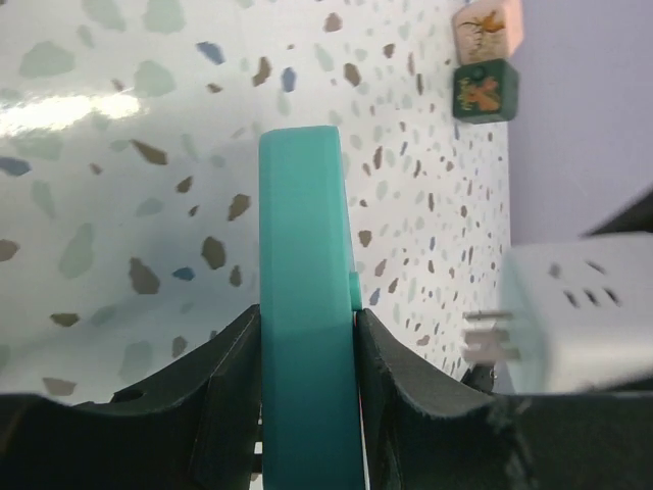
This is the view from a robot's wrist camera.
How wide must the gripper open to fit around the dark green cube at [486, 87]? 6.9 cm
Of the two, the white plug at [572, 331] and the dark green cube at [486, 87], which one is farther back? The dark green cube
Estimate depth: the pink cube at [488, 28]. 41.6 cm
